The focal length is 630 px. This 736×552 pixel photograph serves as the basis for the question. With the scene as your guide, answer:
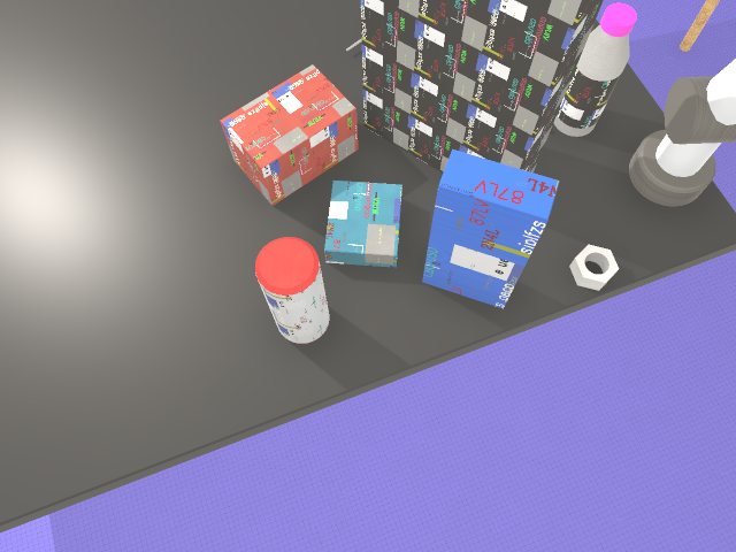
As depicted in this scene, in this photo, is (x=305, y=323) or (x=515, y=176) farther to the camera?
(x=305, y=323)

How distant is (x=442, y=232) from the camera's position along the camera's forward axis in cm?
54.9

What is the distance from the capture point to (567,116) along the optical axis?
707mm

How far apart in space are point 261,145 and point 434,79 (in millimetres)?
183

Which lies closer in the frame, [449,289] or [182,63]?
[449,289]

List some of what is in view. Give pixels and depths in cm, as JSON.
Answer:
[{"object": "box", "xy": [292, 133], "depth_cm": 64.5}, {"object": "bottle", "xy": [597, 71], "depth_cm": 63.5}, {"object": "nut", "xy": [599, 259], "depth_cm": 65.4}]

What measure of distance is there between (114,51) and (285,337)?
44.5 centimetres

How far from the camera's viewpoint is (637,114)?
74.1 cm

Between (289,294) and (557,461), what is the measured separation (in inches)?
37.27

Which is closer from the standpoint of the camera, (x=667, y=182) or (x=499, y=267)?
(x=499, y=267)

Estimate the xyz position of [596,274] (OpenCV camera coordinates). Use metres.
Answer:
(0.229, -0.002, 0.635)

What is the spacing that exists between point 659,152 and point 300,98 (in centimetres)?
38.1

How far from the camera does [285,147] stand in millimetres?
638

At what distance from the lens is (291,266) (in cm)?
51.7

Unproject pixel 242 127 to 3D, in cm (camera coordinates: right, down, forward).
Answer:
(-12.9, -15.3, 64.9)

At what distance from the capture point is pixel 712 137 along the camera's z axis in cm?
58.8

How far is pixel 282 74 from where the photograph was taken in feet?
2.530

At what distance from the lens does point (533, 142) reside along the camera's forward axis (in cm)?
57.6
